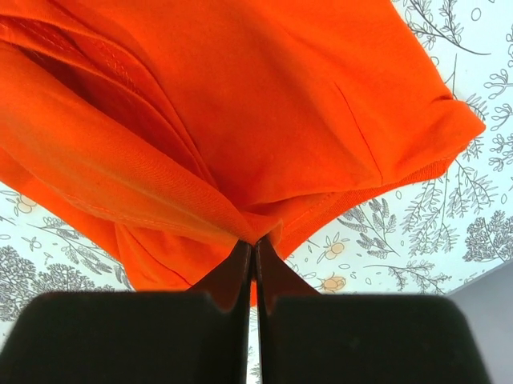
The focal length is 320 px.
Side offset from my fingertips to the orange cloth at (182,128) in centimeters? Left 4.1 cm.
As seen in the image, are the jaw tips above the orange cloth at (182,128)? No.
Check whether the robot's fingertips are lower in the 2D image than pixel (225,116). Yes.
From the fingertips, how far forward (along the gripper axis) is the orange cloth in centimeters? 6.4 cm.
